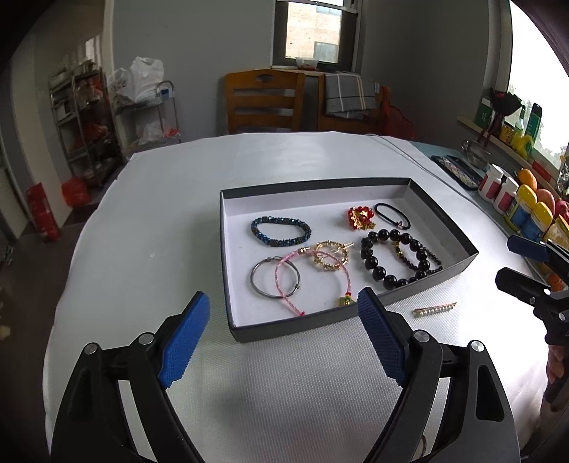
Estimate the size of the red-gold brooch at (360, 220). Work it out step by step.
Real span ≈ 2.9 cm
Opposite edges: (360, 206), (361, 229)
Span in the image = √((361 - 360)² + (229 - 206)²) = 23 px
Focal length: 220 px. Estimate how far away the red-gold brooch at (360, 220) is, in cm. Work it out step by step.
Distance from the camera = focal length · real span / span in the image = 220 · 2.9 / 23 = 27.7 cm
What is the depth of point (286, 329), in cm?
15.9
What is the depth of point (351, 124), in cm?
104.8
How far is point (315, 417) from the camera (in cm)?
12.3
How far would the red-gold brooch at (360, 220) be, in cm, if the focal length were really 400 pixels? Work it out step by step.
Distance from the camera = focal length · real span / span in the image = 400 · 2.9 / 23 = 50.4 cm
